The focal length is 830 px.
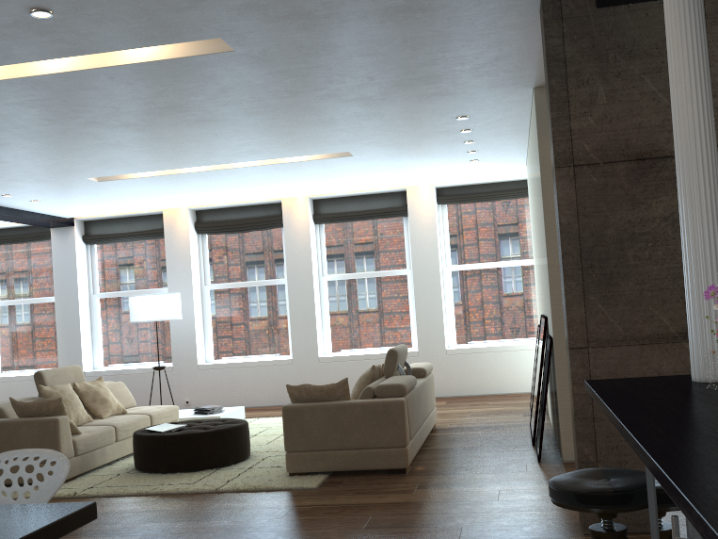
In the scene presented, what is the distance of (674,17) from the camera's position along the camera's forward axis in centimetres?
337

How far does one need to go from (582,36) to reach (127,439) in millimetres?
5916

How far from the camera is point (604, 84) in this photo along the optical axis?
460 centimetres

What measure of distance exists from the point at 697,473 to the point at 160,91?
5183 millimetres

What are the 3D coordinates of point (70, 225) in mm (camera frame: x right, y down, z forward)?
(-4371, -661, 12739)

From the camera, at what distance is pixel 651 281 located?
14.8 ft

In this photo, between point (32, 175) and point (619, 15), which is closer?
point (619, 15)

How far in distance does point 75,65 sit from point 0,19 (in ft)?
3.21

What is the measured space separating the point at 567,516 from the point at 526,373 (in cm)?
665

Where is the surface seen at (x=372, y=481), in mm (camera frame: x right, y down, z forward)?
(101, 1624, 6365)

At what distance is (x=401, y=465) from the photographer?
656 cm

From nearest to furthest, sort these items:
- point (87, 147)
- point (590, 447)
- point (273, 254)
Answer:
point (590, 447), point (87, 147), point (273, 254)

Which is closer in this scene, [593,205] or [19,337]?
[593,205]

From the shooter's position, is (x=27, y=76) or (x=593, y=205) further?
(x=27, y=76)

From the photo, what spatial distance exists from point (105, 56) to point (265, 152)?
10.6 ft

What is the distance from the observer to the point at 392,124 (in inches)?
304

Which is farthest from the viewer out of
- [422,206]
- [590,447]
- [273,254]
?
[273,254]

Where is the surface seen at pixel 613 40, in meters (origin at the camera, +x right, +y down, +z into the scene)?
(1.41, -1.27, 4.60)

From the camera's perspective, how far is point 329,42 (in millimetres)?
5247

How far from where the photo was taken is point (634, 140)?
456cm

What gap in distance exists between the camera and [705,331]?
3287 millimetres

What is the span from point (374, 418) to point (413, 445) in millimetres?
553

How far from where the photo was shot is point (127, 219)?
42.6 feet
